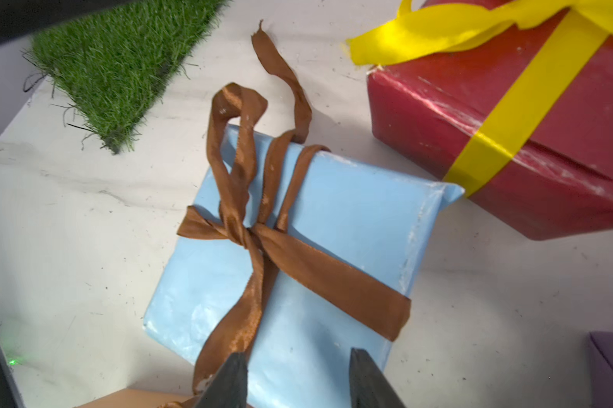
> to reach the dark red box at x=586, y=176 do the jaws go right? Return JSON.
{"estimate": true}
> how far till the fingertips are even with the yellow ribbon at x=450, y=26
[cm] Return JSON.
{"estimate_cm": 8}
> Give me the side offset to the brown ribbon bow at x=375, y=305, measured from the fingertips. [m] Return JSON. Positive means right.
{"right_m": 0.04}
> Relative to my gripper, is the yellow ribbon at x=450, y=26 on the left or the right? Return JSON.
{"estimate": "right"}
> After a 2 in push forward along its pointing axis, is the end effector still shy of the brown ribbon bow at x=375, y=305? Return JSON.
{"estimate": false}
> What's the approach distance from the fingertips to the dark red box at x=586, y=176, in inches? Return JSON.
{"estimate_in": 2}
